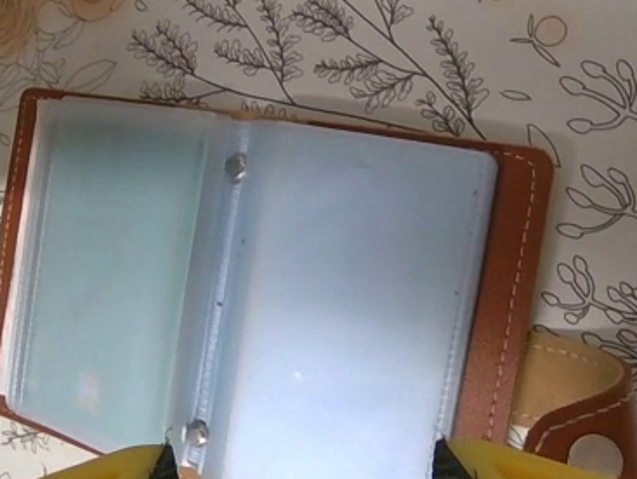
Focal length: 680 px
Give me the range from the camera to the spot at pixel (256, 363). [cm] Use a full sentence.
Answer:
The camera is separated from the spot at pixel (256, 363) by 17.0 cm.
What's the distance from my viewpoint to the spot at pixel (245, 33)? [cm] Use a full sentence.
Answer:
From the viewpoint of this photo, the spot at pixel (245, 33) is 18.2 cm away.
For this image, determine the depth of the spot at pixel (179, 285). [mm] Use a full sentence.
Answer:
The camera is separated from the spot at pixel (179, 285) by 178 mm.
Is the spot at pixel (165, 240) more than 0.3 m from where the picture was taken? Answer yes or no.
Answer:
no
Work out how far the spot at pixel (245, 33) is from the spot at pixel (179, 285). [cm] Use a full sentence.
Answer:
Taking depth into account, the spot at pixel (245, 33) and the spot at pixel (179, 285) are 7.0 cm apart.
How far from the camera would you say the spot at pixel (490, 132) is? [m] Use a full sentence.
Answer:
Looking through the camera, the spot at pixel (490, 132) is about 0.157 m away.
